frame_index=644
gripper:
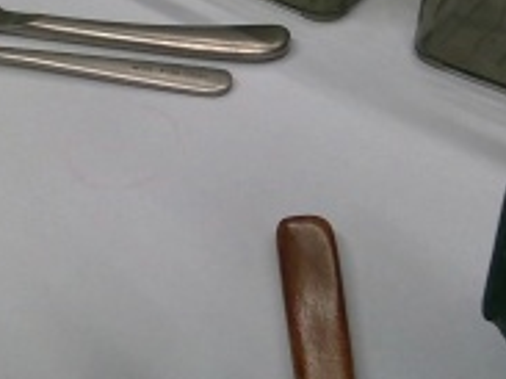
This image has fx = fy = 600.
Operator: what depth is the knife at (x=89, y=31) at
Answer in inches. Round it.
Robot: Somewhere near 9 in.
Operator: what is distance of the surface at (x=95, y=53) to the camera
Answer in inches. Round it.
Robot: It's roughly 9 in from the lens.
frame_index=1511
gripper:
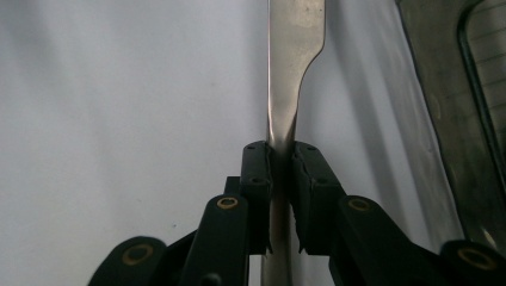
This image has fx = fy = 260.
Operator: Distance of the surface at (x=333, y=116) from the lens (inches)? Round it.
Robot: Roughly 5 in from the viewpoint.
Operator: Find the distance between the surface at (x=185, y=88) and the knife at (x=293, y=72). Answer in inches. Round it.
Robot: Somewhere around 2 in.
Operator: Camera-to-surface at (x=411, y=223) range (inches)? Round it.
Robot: Somewhere near 5 in.
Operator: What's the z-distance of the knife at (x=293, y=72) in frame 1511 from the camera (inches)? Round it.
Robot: It's 3 in away.
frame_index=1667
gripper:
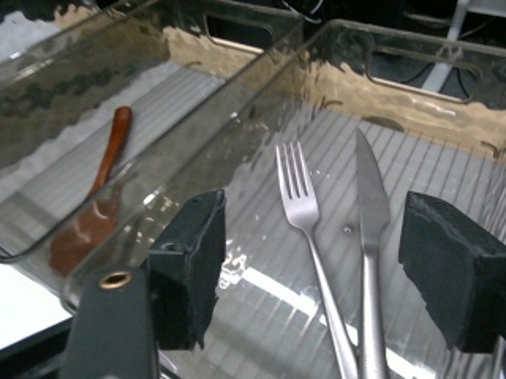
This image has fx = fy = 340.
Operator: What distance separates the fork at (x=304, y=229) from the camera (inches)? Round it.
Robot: The camera is 9 in from the fork at (x=304, y=229).
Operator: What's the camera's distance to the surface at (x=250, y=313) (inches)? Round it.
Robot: Close to 8 in.
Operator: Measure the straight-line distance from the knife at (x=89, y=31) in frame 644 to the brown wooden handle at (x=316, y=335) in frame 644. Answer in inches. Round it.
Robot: Somewhere around 6 in.
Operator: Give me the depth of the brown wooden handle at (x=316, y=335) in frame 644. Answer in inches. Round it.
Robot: The camera is 6 in from the brown wooden handle at (x=316, y=335) in frame 644.
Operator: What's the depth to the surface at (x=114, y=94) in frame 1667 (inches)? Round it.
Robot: Around 13 in.
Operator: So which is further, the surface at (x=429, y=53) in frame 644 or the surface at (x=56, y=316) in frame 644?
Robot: I think the surface at (x=429, y=53) in frame 644.
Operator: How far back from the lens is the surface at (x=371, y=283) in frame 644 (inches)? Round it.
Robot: Looks like 7 in.
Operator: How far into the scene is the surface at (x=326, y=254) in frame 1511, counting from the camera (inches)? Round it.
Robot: Around 3 in.
